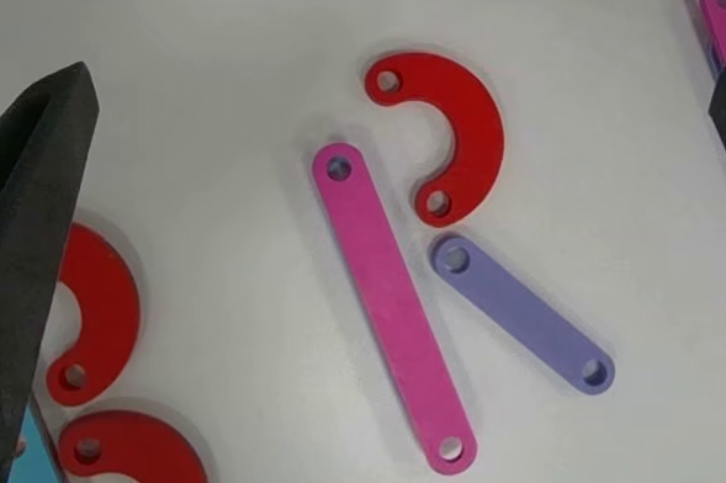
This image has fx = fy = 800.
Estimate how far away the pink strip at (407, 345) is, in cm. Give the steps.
Physical span ≈ 13.1 cm
Endpoints: (328, 145), (458, 471)
Span in pixels = √((458 - 328)² + (471 - 145)²) = 351 px
Distance = focal length × physical span / span in pixels = 800 × 13.1 / 351 = 29.9 cm
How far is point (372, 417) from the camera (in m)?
0.30
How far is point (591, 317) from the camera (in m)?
0.32
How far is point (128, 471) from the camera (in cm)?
28.8
